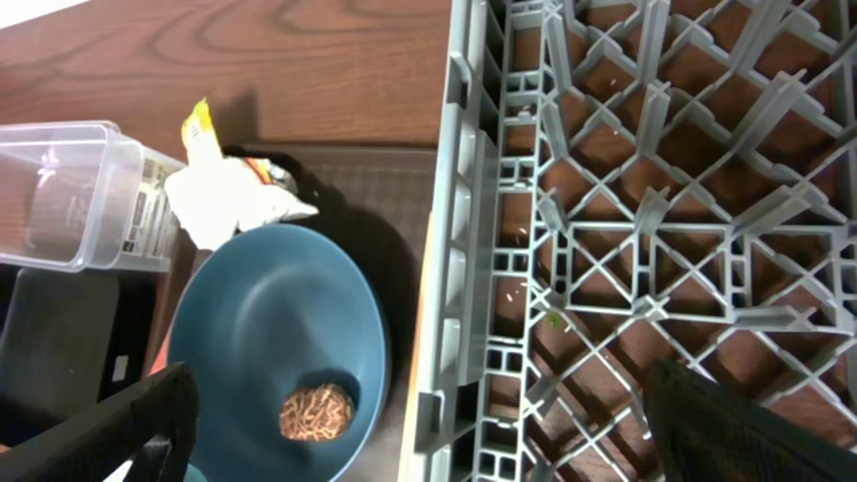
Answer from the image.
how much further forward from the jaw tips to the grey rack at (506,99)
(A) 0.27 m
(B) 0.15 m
A
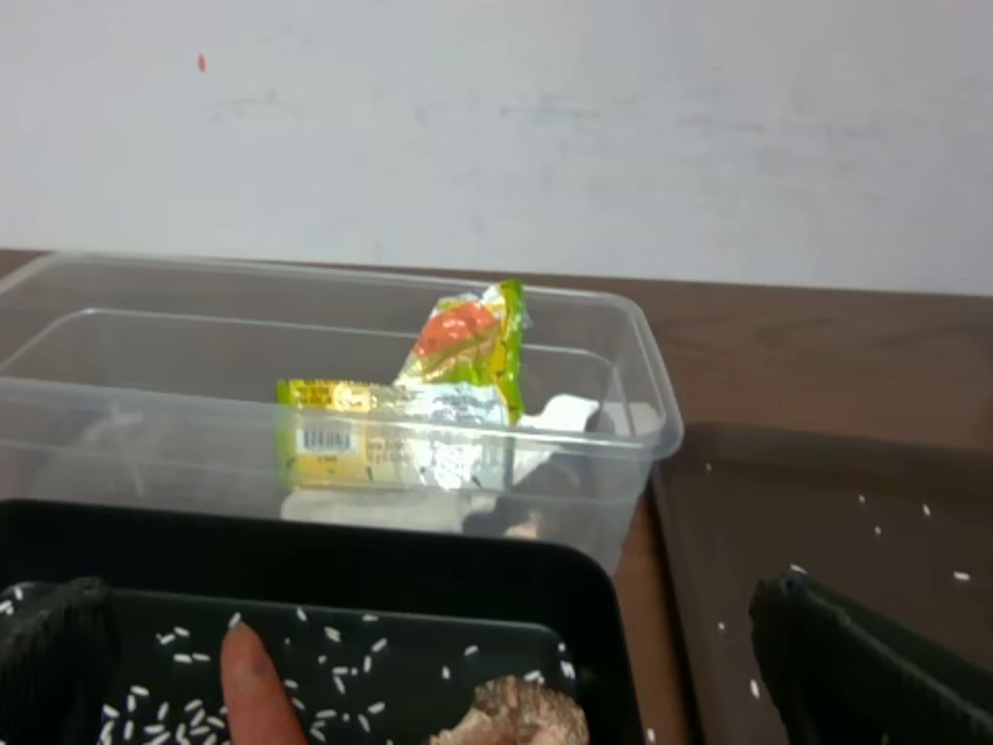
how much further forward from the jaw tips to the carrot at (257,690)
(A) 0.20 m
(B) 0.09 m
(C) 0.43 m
B
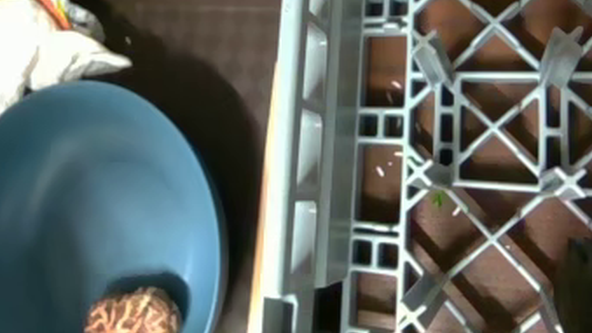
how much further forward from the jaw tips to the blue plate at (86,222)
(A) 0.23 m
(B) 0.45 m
A
